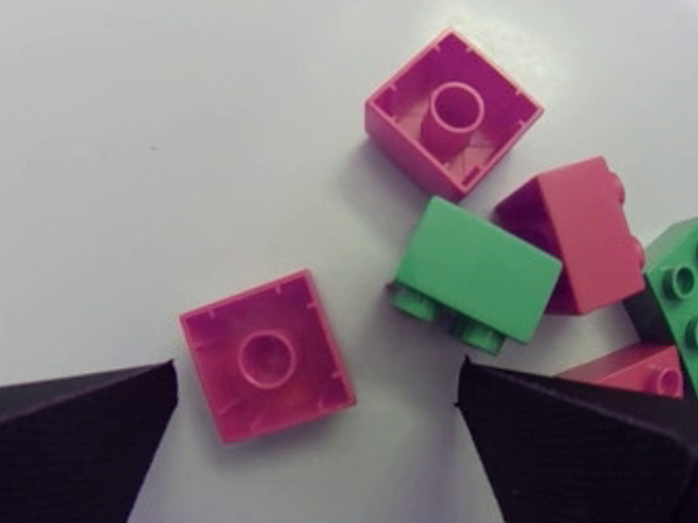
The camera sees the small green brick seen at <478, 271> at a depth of 3.6 inches.
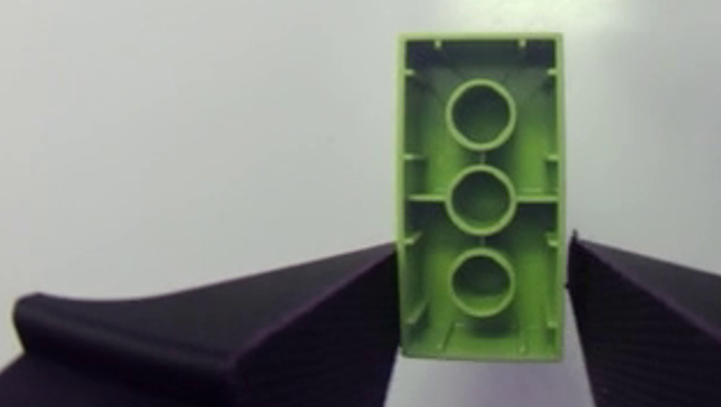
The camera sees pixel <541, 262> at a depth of 3.8 inches.
